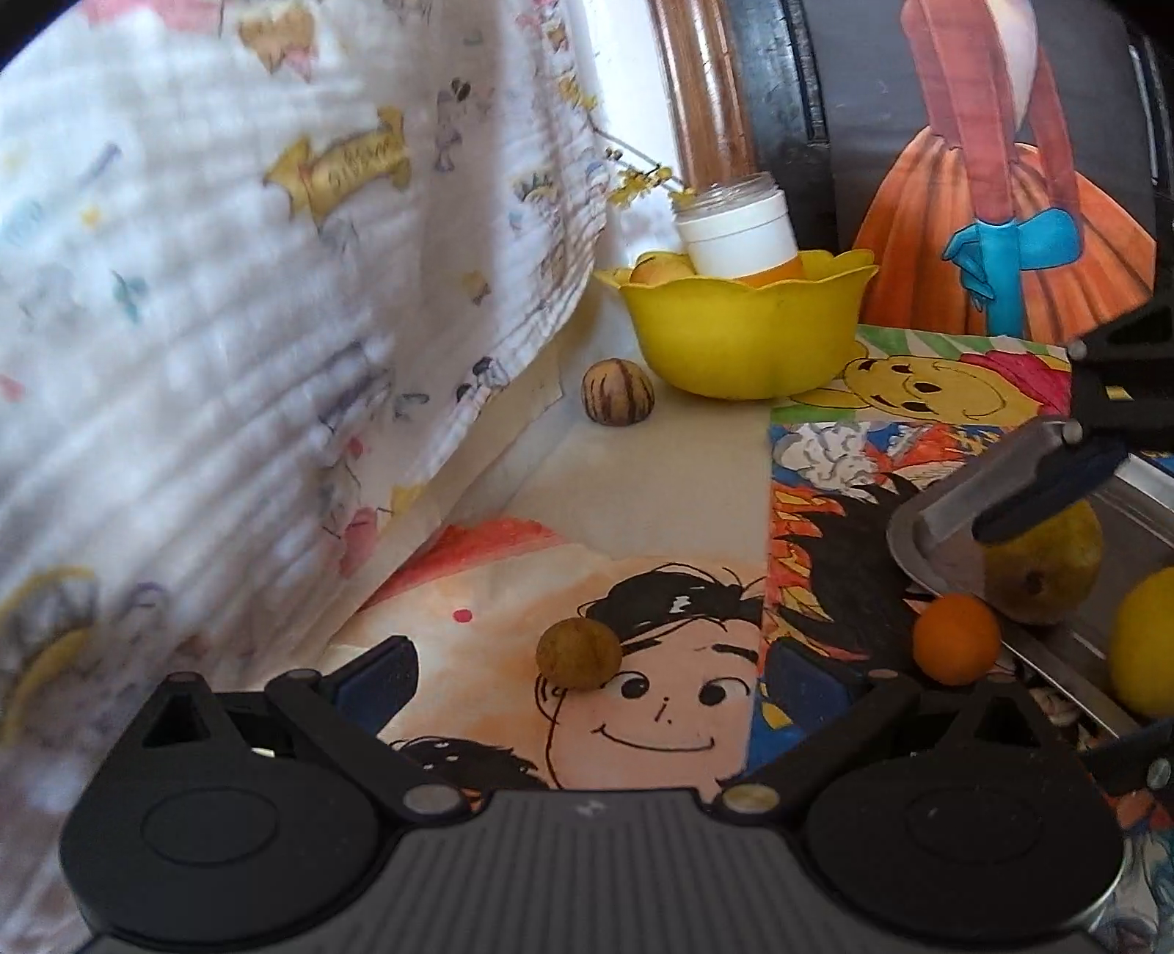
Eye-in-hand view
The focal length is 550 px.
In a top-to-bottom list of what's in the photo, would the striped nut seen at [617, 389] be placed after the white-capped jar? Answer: yes
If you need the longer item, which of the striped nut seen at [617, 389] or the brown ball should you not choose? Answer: the brown ball
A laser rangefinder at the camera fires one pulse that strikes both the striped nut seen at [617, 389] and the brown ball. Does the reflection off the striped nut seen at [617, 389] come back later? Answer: yes
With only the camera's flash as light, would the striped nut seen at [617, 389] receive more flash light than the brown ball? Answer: no
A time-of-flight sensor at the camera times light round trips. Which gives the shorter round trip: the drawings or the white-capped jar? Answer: the drawings
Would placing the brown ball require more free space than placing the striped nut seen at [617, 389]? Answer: no
